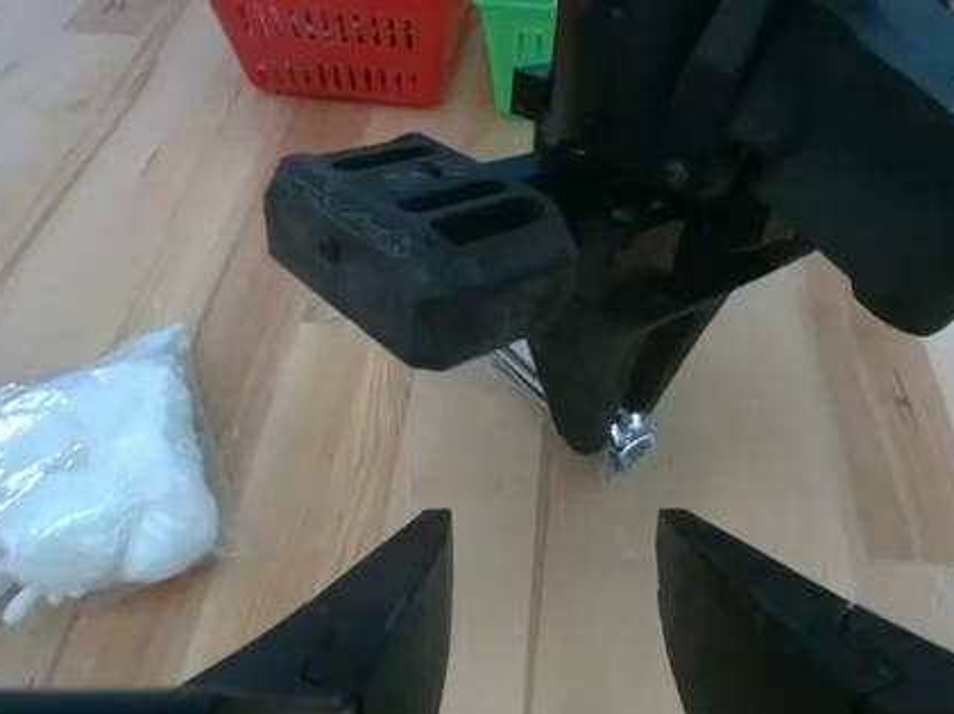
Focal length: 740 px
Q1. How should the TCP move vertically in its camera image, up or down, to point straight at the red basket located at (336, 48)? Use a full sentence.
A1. In the wrist camera image, pointing straight at the red basket located at (336, 48) requires the gripper to move up.

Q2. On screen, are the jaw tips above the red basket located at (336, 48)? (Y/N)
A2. N.

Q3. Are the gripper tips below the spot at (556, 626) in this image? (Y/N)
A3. N.

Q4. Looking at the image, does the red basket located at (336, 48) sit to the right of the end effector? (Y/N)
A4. N

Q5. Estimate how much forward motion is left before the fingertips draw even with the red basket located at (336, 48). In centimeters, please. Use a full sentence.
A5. The gripper's remaining advance to be level with the red basket located at (336, 48) is 25.4 cm.

